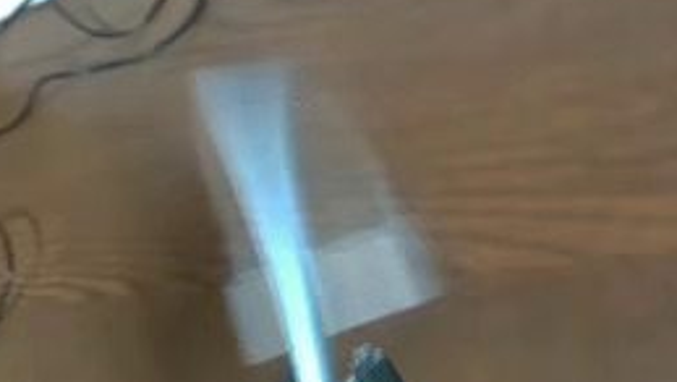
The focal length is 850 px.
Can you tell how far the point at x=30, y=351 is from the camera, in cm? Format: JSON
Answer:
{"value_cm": 69.6}
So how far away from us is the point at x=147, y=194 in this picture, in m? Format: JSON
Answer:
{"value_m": 0.674}
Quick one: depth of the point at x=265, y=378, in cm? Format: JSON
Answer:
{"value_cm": 53.3}
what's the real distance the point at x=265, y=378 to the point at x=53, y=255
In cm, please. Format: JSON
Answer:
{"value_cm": 28.3}
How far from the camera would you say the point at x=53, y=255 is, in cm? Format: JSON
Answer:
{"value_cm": 72.6}
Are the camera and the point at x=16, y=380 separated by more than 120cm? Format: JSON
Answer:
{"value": false}
